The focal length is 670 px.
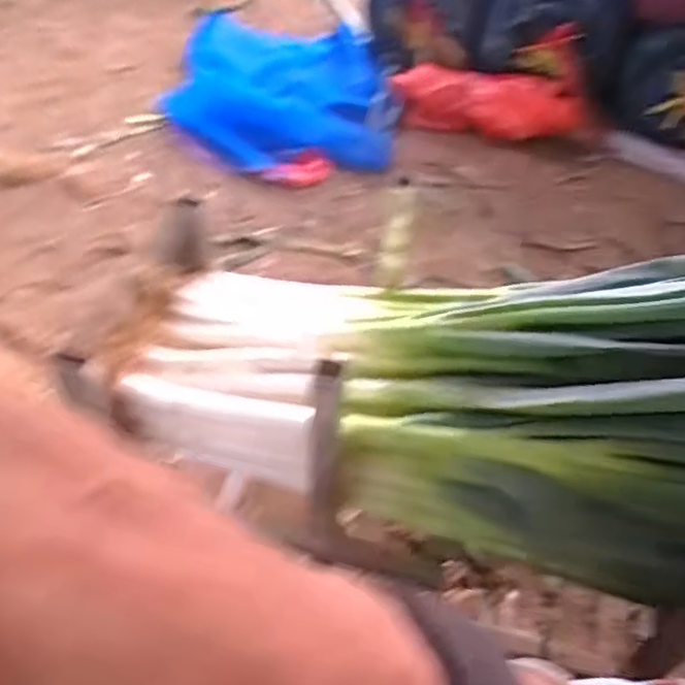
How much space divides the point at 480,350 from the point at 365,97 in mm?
999

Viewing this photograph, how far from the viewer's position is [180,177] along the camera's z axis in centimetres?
131.2

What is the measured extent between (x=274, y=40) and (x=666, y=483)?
1494 mm

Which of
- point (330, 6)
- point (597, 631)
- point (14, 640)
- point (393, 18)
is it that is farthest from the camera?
point (330, 6)

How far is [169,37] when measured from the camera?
166.6 centimetres

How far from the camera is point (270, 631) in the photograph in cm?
11.1

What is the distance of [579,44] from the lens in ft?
4.546

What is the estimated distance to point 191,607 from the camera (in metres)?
0.104

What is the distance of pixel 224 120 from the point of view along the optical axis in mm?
1426

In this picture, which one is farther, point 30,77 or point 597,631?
point 30,77

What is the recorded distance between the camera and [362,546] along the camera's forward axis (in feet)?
2.146

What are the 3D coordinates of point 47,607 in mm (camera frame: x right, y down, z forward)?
(-39, 35, 88)

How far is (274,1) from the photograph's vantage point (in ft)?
6.196

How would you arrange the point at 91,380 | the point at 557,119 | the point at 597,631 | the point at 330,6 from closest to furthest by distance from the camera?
the point at 91,380 < the point at 597,631 < the point at 557,119 < the point at 330,6

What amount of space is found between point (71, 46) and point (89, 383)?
1280 millimetres

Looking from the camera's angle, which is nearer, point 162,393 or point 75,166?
point 162,393

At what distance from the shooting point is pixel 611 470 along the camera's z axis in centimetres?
56.6

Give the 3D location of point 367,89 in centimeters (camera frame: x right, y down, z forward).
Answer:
(5.6, -56.2, 149.4)

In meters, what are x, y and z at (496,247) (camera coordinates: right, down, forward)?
(0.277, -0.171, 1.207)

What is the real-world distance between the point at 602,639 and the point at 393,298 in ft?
1.505

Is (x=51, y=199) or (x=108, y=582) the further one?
(x=51, y=199)

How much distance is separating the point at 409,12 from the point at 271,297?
1040 mm

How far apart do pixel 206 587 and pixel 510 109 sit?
139.7 cm
